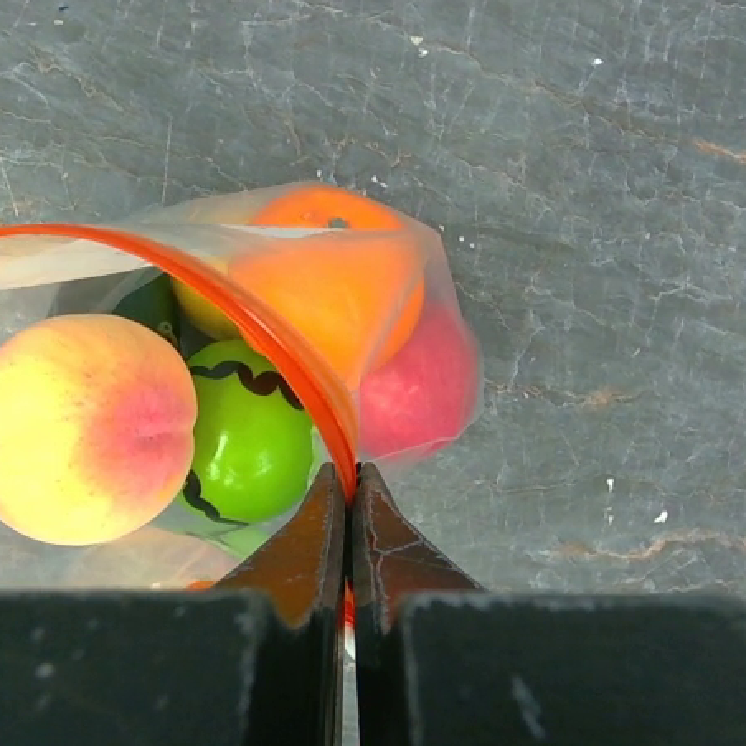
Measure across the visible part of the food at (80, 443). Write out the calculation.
Actual size ≈ 7.8 cm
Edge pixels: (80, 316), (80, 543)
Size in the image = 543 - 316 = 227 px
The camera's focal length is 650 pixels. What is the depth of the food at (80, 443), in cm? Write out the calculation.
Depth = focal length * actual size / size in the image = 650 * 7.8 / 227 = 22.3 cm
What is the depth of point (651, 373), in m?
0.411
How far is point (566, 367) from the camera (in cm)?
39.8
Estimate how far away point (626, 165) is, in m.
0.388
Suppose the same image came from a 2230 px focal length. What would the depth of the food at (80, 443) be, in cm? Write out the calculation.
Depth = focal length * actual size / size in the image = 2230 * 7.8 / 227 = 76.6 cm
